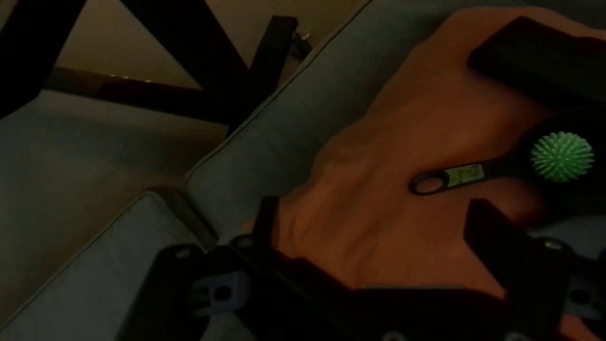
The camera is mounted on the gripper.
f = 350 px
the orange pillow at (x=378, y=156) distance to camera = 0.32 meters
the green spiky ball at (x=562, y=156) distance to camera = 0.25 meters
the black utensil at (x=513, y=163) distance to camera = 0.26 meters
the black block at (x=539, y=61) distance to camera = 0.28 meters
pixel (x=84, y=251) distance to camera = 0.53 meters
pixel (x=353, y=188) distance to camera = 0.33 meters
